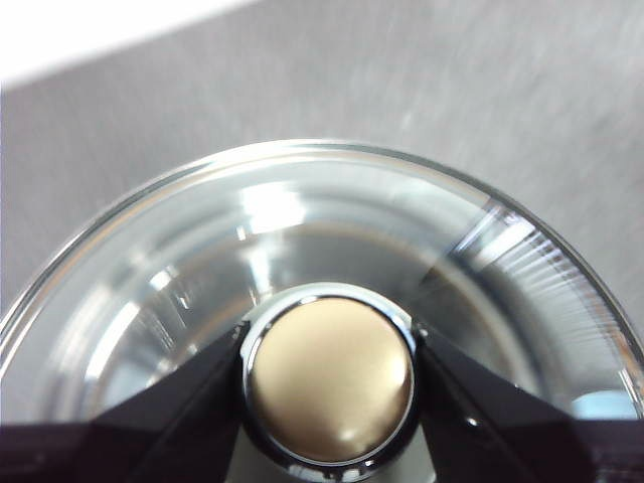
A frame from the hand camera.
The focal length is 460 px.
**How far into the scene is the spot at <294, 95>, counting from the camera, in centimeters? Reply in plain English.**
The depth of the spot at <294, 95> is 52.7 centimeters.

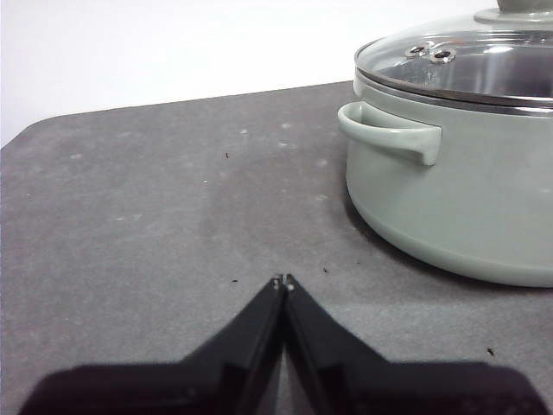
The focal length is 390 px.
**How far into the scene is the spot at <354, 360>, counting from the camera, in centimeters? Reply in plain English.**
The depth of the spot at <354, 360> is 7.8 centimeters.

